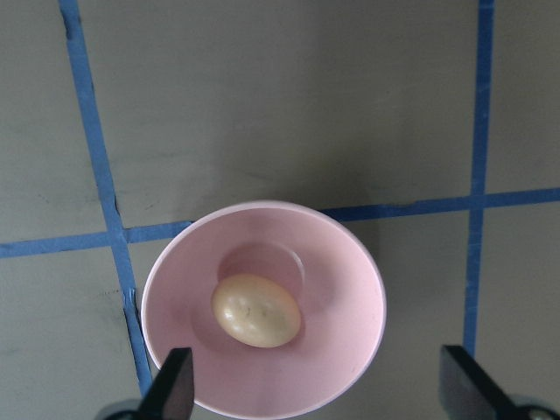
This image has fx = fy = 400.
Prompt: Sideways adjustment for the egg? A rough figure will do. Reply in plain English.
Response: To line the gripper up with the egg, it needs to move 3 cm to the left.

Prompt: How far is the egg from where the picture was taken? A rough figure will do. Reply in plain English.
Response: The egg has a depth from the camera of 25 cm.

